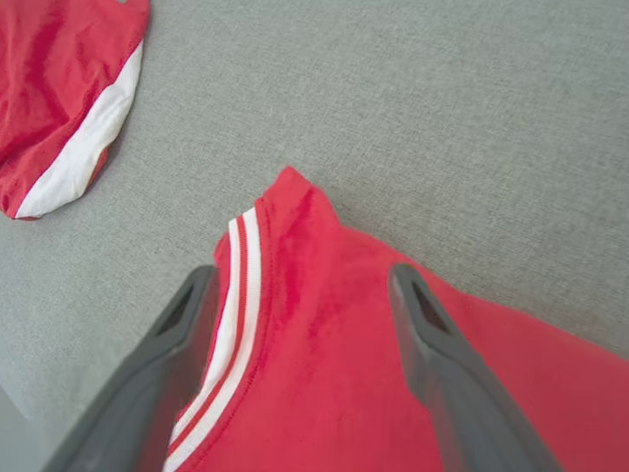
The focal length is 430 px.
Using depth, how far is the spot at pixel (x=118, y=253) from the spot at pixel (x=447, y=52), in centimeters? approx. 24.3 cm
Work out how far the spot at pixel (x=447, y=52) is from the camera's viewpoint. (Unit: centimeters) approx. 23.5 cm
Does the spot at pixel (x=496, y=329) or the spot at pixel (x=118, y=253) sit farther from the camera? the spot at pixel (x=118, y=253)
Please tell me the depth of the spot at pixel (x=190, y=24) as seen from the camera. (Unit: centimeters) approx. 34.2 cm
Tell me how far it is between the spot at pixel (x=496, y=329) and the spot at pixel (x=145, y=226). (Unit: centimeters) approx. 22.4 cm
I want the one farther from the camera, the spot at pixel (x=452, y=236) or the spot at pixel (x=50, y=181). the spot at pixel (x=50, y=181)
